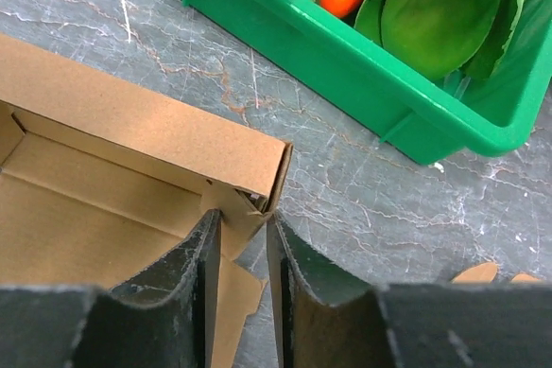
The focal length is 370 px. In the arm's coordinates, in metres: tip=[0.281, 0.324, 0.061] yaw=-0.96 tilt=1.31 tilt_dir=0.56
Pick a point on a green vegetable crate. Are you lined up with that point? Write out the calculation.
Green vegetable crate: at (325, 51)
Where the gripper would land, going straight down: (242, 219)
Error right in the image ~ 0.046 m
Error up in the image ~ 0.096 m
Image right, in the arm's axes = (cos(yaw), sin(yaw)) = (cos(-0.96), sin(-0.96)) = (0.574, -0.819)
Image up, in the arm's axes = (-sin(yaw), cos(yaw)) = (0.819, 0.574)
Move = error right * image right + error up * image up = 0.046 * (0.574, -0.819) + 0.096 * (0.819, 0.574) = (0.105, 0.017) m
Goal = tip + move = (0.281, 0.324) + (0.105, 0.017) = (0.386, 0.341) m
Distance to move = sqrt(0.105**2 + 0.017**2) = 0.106 m
Lined up (within 0.02 m)? 0.106 >= 0.02, so no
